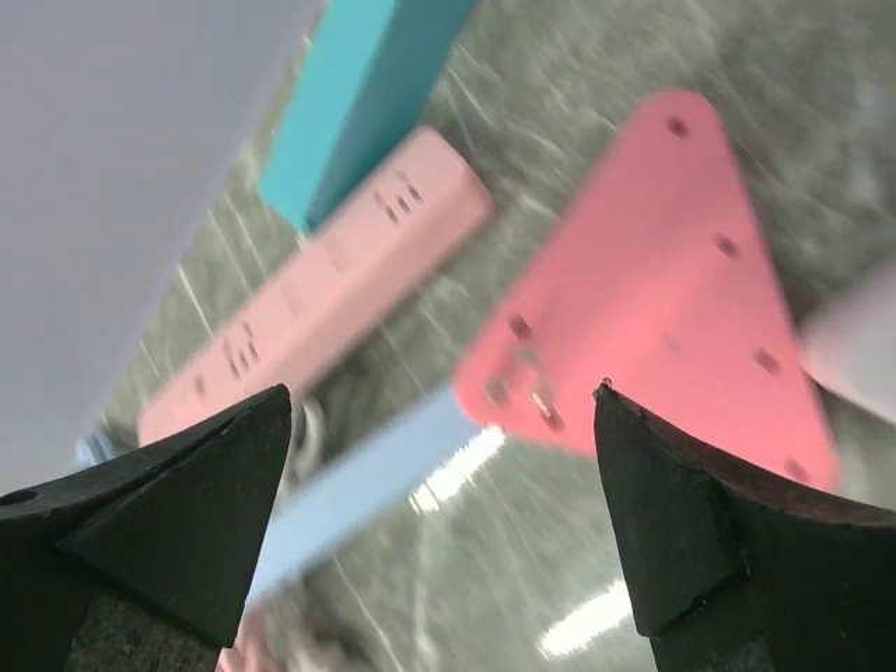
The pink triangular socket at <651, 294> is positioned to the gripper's right.
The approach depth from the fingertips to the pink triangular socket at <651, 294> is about 1.9 inches.
